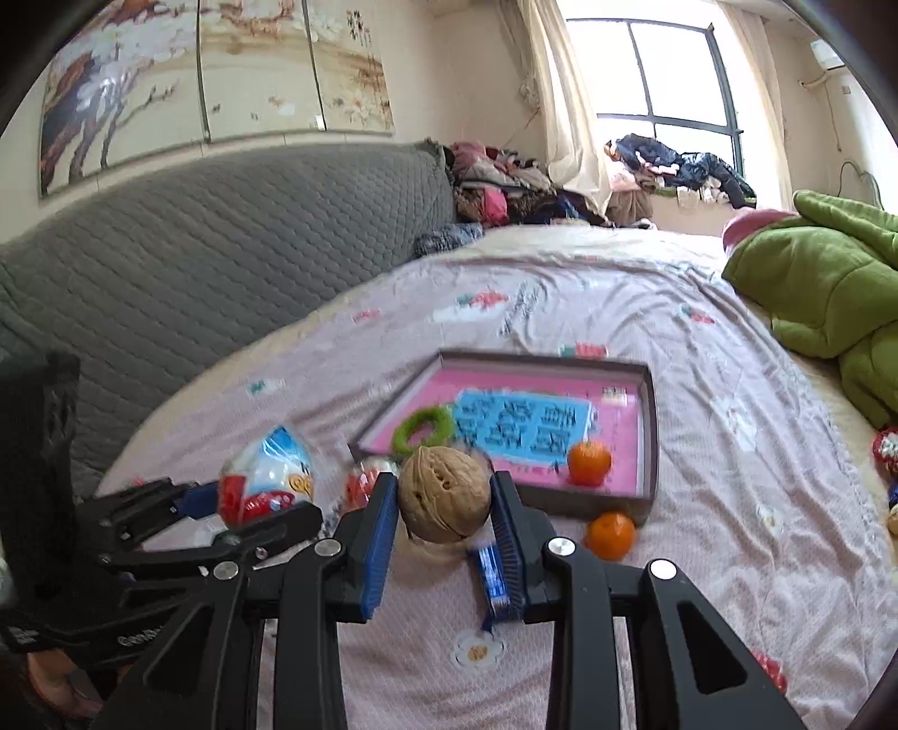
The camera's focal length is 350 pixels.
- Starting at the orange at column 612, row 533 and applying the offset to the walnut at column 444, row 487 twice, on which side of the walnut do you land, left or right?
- Left.
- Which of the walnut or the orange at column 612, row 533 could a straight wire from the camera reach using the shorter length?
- The walnut.
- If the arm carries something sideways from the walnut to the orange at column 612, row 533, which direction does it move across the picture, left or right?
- Right.
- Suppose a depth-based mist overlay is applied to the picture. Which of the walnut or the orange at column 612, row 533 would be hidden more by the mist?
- The orange.
